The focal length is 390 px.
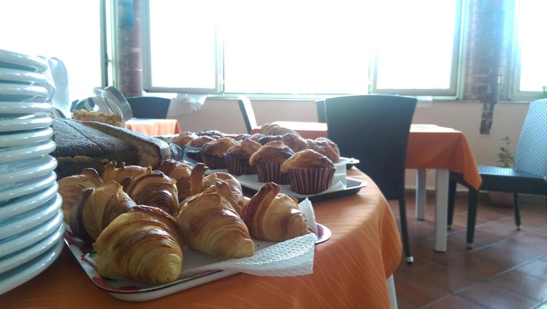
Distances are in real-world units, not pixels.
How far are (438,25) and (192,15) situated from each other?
2.79m

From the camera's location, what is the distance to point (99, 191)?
1.33ft

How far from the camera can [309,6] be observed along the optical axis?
441cm

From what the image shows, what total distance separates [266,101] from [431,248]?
2.51 meters

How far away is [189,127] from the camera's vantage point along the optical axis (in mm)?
4789

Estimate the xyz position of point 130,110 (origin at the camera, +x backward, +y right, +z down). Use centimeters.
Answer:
(-168, -61, -19)

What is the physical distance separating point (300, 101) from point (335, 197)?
3.77 m

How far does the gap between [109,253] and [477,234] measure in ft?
10.4

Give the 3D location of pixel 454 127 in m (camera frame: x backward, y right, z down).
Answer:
(-4.02, 1.86, -0.28)

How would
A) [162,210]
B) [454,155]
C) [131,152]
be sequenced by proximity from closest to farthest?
[162,210], [131,152], [454,155]

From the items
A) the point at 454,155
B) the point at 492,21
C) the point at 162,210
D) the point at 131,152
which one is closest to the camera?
the point at 162,210

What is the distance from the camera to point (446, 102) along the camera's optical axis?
402cm

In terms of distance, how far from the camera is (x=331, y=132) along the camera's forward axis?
7.45ft

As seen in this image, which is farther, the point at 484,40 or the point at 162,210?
the point at 484,40

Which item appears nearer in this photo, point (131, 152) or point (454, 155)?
point (131, 152)

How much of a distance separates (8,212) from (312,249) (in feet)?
0.82

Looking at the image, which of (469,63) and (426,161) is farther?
(469,63)

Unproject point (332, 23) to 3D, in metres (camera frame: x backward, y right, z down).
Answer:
(-4.36, 0.66, -1.46)

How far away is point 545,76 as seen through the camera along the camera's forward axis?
3.98 metres

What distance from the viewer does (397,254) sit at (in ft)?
2.31

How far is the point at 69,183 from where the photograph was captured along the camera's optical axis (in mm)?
471

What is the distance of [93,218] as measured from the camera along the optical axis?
15.5 inches

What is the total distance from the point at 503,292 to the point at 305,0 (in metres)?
3.53
